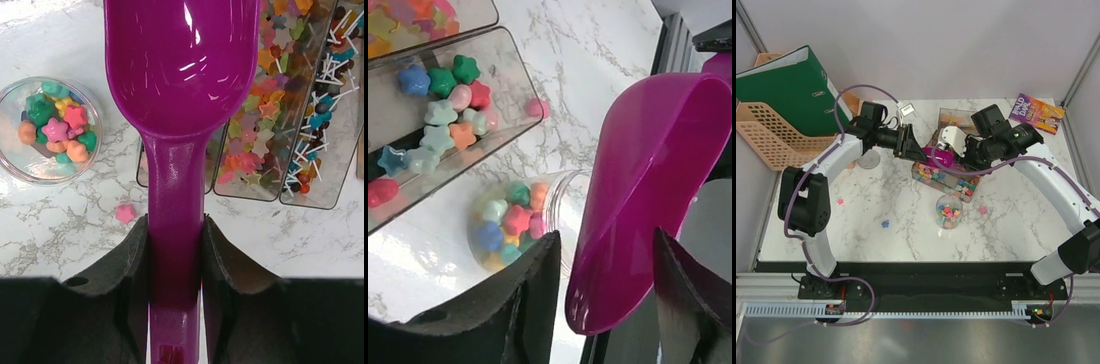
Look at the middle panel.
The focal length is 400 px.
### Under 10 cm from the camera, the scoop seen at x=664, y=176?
Nope

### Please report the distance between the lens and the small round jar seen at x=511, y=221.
33.4 cm

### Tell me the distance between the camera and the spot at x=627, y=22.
58.4 cm

